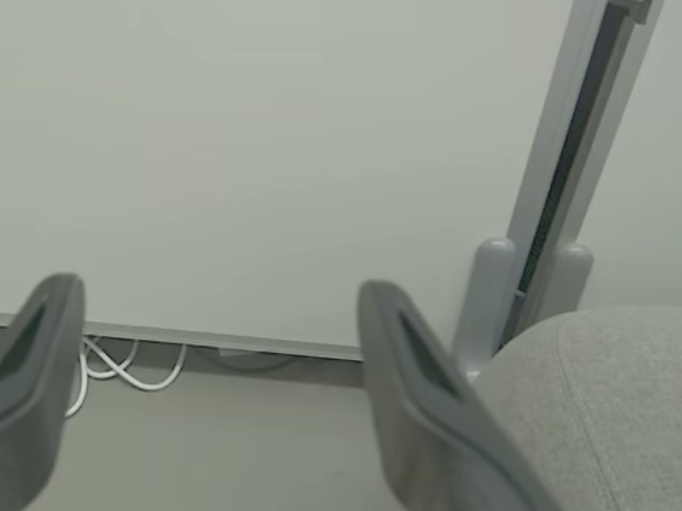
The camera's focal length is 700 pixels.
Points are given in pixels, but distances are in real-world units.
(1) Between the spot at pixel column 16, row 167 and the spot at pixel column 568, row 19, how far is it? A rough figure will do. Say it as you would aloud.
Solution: fifty-five centimetres
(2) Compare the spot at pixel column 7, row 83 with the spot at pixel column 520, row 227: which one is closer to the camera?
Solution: the spot at pixel column 7, row 83
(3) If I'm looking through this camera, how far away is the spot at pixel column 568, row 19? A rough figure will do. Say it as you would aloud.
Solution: sixty-five centimetres
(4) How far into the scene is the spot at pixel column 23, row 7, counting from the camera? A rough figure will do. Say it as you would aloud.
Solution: sixty-one centimetres
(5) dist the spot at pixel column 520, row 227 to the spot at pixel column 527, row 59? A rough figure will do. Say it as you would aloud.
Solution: eighteen centimetres
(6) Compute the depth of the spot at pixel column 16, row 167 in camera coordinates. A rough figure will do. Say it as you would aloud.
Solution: sixty-nine centimetres
